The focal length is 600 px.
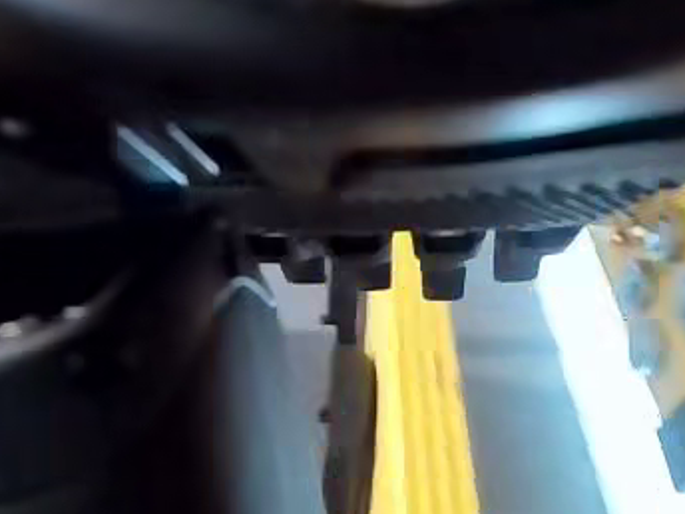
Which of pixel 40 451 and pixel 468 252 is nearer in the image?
pixel 40 451

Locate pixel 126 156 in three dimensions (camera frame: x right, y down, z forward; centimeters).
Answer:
(-2.2, -1.0, 6.3)

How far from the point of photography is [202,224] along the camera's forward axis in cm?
6.7

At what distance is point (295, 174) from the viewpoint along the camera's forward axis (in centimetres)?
6.5

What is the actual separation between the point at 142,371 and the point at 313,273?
9.0cm

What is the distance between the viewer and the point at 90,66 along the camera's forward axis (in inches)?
2.21

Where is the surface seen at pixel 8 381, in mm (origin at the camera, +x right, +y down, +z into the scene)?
(-26, 10, 47)

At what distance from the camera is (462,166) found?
6.2cm

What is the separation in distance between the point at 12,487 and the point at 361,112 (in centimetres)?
4.4

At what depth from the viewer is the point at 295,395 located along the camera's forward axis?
0.082m

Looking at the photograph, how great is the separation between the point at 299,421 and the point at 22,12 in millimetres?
55

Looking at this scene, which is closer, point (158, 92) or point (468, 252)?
point (158, 92)

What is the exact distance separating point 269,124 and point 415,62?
14mm

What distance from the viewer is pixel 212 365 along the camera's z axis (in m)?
0.061

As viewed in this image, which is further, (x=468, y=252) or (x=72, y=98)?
(x=468, y=252)

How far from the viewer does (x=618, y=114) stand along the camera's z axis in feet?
0.183

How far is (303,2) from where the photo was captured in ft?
0.171

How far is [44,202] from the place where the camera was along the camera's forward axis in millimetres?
65

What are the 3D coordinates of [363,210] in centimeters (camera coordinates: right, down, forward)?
(0.2, -0.5, 7.3)

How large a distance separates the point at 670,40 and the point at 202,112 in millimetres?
41
